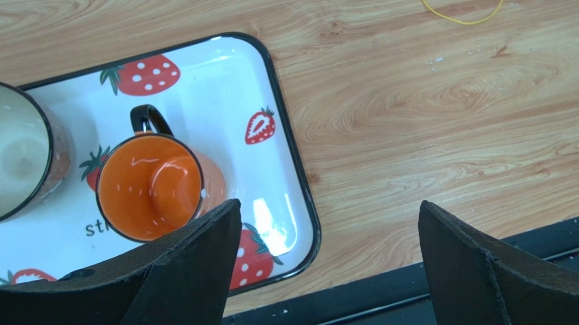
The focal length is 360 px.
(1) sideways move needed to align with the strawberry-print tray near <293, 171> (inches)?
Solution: Left: 1.6 inches
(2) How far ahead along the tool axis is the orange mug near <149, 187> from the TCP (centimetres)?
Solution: Approximately 13.0 centimetres
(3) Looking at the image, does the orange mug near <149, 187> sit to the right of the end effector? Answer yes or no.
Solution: No
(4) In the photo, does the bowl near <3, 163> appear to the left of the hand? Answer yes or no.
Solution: Yes
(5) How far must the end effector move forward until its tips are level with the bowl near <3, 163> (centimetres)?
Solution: Approximately 14.3 centimetres
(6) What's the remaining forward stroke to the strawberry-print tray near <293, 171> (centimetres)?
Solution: Approximately 15.4 centimetres
